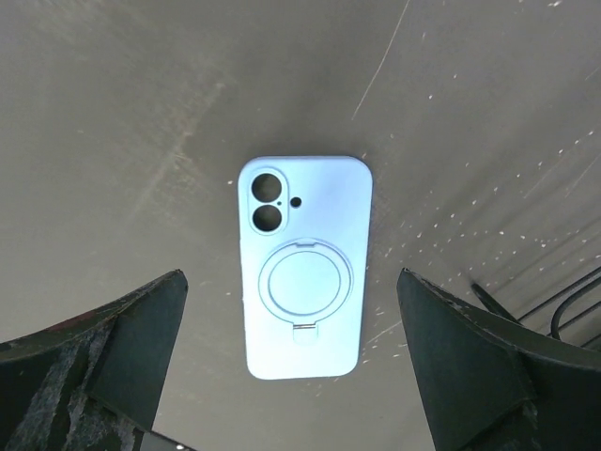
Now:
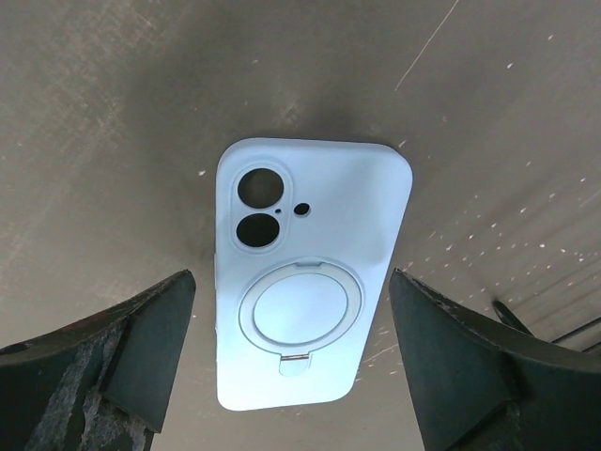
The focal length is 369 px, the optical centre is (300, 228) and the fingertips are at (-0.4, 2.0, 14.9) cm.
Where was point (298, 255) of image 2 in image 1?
[296, 236]
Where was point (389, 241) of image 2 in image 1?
[363, 225]
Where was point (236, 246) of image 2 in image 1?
[253, 230]
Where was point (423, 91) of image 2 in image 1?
[372, 118]
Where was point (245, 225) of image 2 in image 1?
[258, 215]
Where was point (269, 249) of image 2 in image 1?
[276, 232]
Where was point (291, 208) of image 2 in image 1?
[288, 201]
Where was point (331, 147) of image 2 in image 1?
[312, 158]
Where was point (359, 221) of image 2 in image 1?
[338, 210]
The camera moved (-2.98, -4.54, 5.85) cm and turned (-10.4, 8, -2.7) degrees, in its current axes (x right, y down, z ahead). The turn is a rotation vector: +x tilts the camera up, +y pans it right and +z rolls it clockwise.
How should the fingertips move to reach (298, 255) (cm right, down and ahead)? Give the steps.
Match in image 1: (296, 236)
Lens distortion: small
With the camera's turn undone = (296, 236) rotated by (10.4, -8, 2.7) degrees = (245, 167)
Shift in y = 167 - 255 = -88 px
Pixels from centre = 167 - 228 = -61 px
Depth = (focal length × move down - pixels from centre × move ahead) / shift = (369 × (-4.54) - (-61) × 5.85) / (-88) = (-1675.26 - (-356.85)) / (-88) = -1318.41 / (-88) = 15.0 cm
Right of the camera = (x - centre x) × depth / focal length = (298 - 300) × 15.0 / 369 = -0.1 cm
Down from the camera = (y - centre y) × depth / focal length = (255 - 228) × 15.0 / 369 = 1.1 cm
From the fingertips = (right, down, depth) - fingertips = (-0.1, 1.1, 15.0) - (-0.4, 2.0, 14.9) = (0.3, -0.9, 0.1) cm
If I closed now, would that point be between the fingertips? maybe
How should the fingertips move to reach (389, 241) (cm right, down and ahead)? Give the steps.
Match in image 1: (363, 225)
Lens distortion: small
With the camera's turn undone = (363, 225) rotated by (10.4, -8, 2.7) degrees = (313, 159)
Shift in y = 159 - 241 = -82 px
Pixels from centre = 159 - 228 = -69 px
Depth = (focal length × move down - pixels from centre × move ahead) / shift = (369 × (-4.54) - (-69) × 5.85) / (-82) = (-1675.26 - (-403.65)) / (-82) = -1271.61 / (-82) = 15.5 cm
Right of the camera = (x - centre x) × depth / focal length = (389 - 300) × 15.5 / 369 = 3.7 cm
Down from the camera = (y - centre y) × depth / focal length = (241 - 228) × 15.5 / 369 = 0.5 cm
From the fingertips = (right, down, depth) - fingertips = (3.7, 0.5, 15.5) - (-0.4, 2.0, 14.9) = (4.1, -1.5, 0.6) cm
If I closed now, would that point be between the fingertips? no
